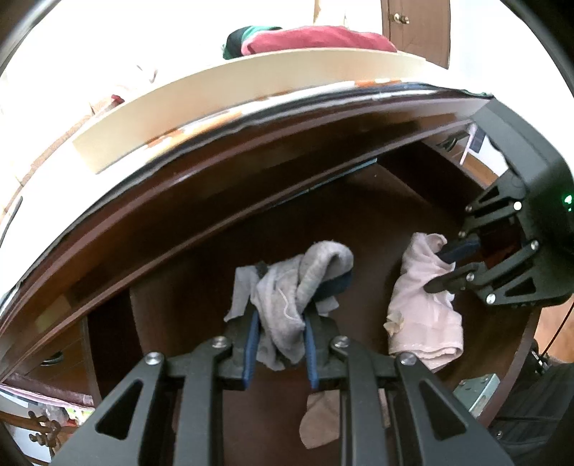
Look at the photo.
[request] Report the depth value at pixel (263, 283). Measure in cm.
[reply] Close to 10.4 centimeters.
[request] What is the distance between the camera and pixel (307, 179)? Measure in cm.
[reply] Estimated at 13.4 centimeters.
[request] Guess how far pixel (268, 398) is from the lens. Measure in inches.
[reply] Pixel (268, 398) sits about 5.9 inches away.
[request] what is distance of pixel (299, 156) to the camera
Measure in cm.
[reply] The camera is 10.5 centimeters from pixel (299, 156).
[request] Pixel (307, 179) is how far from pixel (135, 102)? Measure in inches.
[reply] About 4.4 inches, straight-line.
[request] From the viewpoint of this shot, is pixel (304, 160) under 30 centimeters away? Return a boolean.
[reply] true
